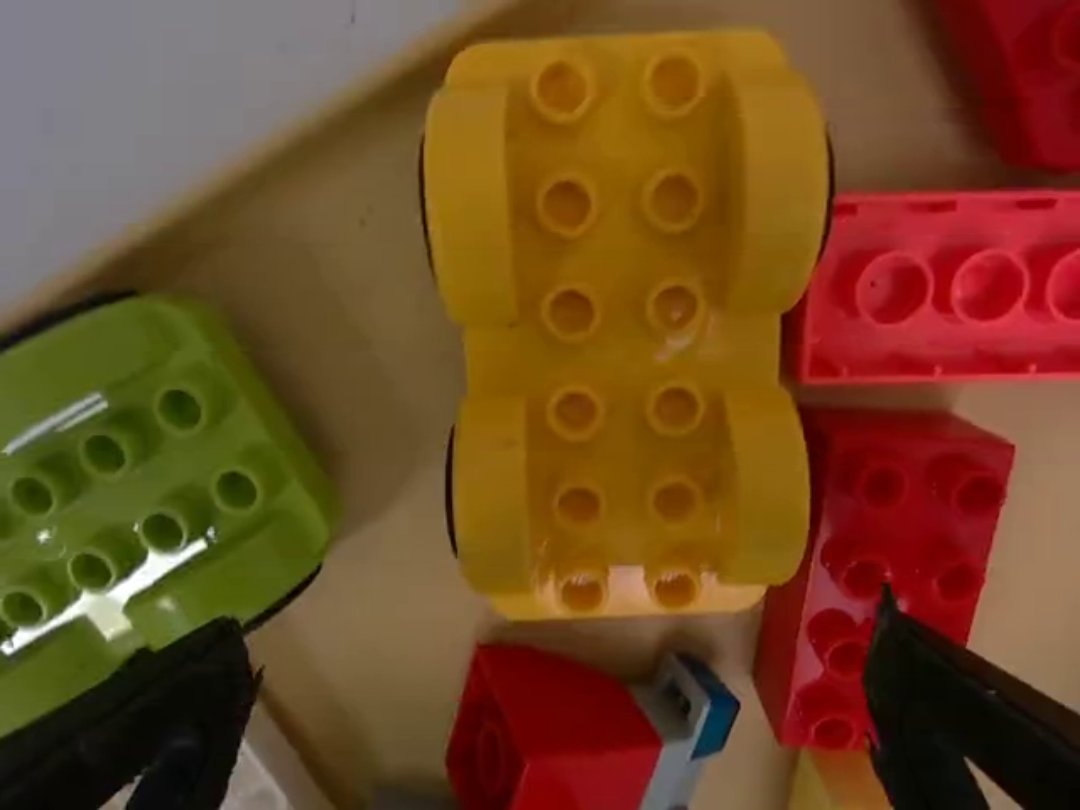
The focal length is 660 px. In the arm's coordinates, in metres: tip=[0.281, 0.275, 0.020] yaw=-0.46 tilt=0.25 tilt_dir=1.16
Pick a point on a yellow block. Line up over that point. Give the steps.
Yellow block: pixel (628, 186)
Where the gripper would land: (558, 586)
Offset right in the picture ≈ 0.011 m
Offset up in the picture ≈ 0.067 m
Picture right, in the arm's axes = (cos(yaw), sin(yaw)) = (cos(-0.46), sin(-0.46)) = (0.896, -0.444)
Picture up, in the arm's axes = (-sin(yaw), cos(yaw)) = (0.444, 0.896)
Move = offset right × picture right + offset up × picture up = 0.011 × (0.896, -0.444) + 0.067 × (0.444, 0.896) = (0.040, 0.055) m
Target = tip + move = (0.281, 0.275) + (0.040, 0.055) = (0.321, 0.330) m
Distance to move = √(0.040² + 0.055²) = 0.068 m
Lined up already (within 0.02 m)? 0.068 ≥ 0.02, so no
